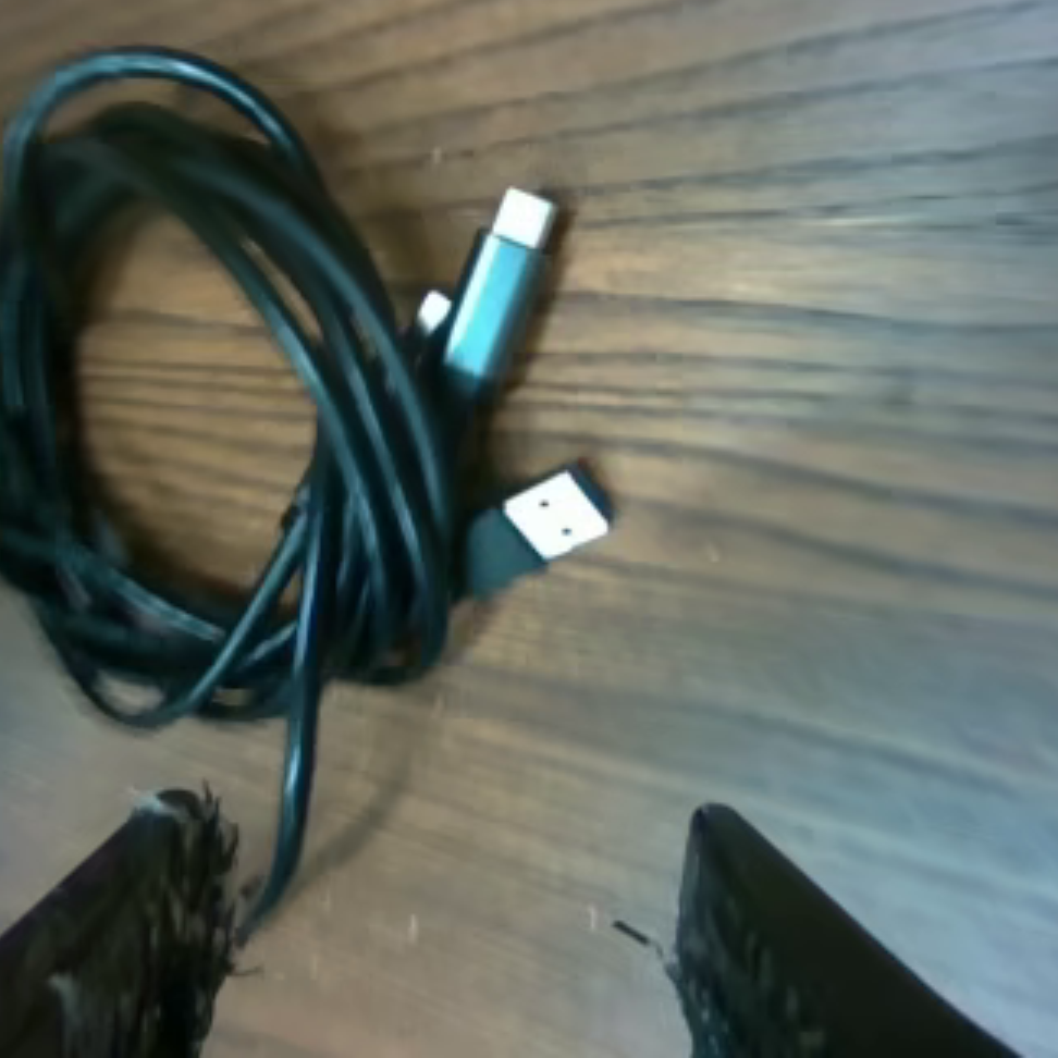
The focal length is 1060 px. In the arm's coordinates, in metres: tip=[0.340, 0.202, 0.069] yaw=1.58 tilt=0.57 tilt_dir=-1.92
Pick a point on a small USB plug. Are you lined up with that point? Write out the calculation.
Small USB plug: pixel (550, 517)
Spot straight below the gripper: (728, 598)
Gap right in the image: about -0.027 m
Gap up in the image: about 0.009 m
Image right, in the arm's axes = (cos(yaw), sin(yaw)) = (cos(1.58), sin(1.58)) = (-0.009, 1.000)
Image up, in the arm's axes = (-sin(yaw), cos(yaw)) = (-1.000, -0.009)
Move = gap right * image right + gap up * image up = -0.027 * (-0.009, 1.000) + 0.009 * (-1.000, -0.009) = (-0.009, -0.027) m
New position = tip + move = (0.340, 0.202) + (-0.009, -0.027) = (0.331, 0.175) m
Distance to move = sqrt((-0.009)^2 + (-0.027)^2) = 0.028 m
Lined up (within 0.02 m)? 0.028 >= 0.02, so no
